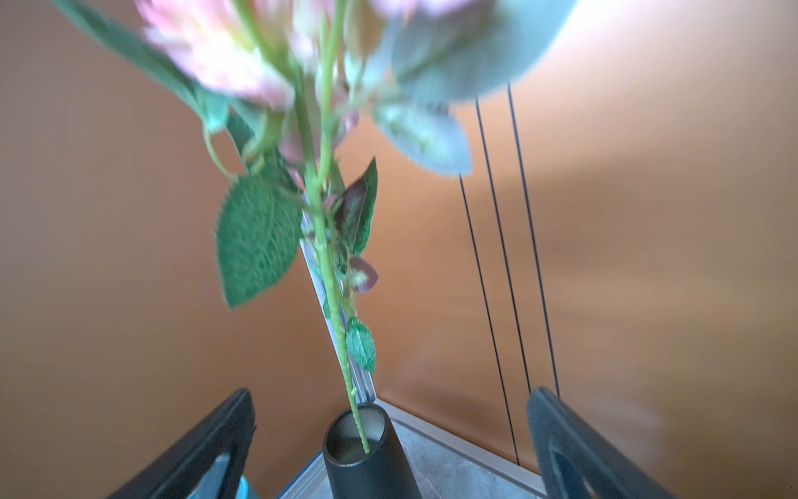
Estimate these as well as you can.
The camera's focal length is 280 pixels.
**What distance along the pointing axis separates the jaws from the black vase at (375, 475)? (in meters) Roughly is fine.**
0.07

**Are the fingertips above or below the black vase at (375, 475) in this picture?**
above

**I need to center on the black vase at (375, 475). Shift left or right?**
left

